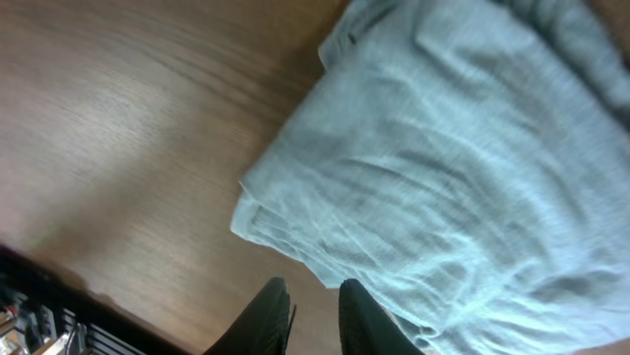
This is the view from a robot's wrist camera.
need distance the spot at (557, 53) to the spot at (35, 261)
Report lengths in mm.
548
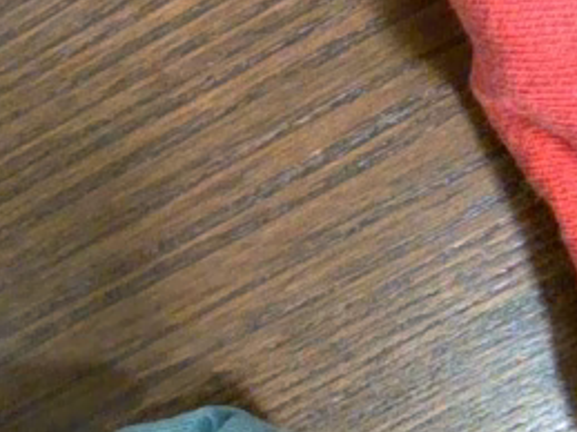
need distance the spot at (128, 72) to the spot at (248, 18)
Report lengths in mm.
17
